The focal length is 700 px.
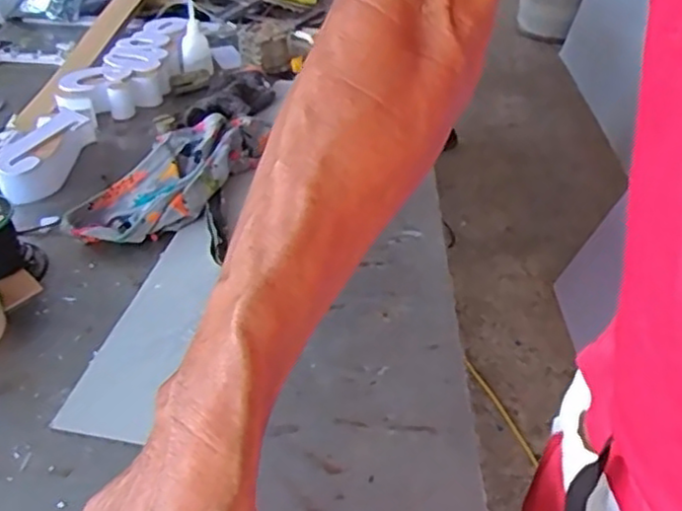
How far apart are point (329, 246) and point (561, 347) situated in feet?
4.779

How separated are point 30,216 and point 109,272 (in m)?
0.140

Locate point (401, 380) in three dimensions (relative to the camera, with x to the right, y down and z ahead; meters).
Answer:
(0.045, 0.093, 0.525)

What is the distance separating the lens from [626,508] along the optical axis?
0.364 metres

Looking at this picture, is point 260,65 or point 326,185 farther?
point 260,65

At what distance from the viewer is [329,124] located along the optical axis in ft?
1.015

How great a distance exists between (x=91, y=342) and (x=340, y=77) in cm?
34.7

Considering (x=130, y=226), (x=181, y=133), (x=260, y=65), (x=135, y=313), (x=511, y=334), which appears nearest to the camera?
(x=135, y=313)

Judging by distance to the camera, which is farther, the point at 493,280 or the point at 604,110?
the point at 604,110

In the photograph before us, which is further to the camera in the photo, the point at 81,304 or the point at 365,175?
the point at 81,304

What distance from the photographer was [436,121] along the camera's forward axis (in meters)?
0.331

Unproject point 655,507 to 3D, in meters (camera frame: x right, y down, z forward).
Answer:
(0.137, 0.110, 0.313)

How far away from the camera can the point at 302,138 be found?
312 millimetres

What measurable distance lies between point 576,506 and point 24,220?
56.9cm

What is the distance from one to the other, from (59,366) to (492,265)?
1472mm

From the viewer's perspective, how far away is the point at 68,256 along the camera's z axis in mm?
647

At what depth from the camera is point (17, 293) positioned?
59.4cm

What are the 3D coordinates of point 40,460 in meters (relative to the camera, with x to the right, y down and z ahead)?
(-0.204, 0.139, 0.462)

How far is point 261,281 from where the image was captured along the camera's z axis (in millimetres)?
291

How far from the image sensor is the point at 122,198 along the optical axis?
26.77 inches

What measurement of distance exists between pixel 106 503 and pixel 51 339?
0.948 ft

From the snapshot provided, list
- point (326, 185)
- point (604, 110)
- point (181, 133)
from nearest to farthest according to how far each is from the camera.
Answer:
1. point (326, 185)
2. point (181, 133)
3. point (604, 110)

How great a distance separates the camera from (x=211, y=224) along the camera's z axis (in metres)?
0.653
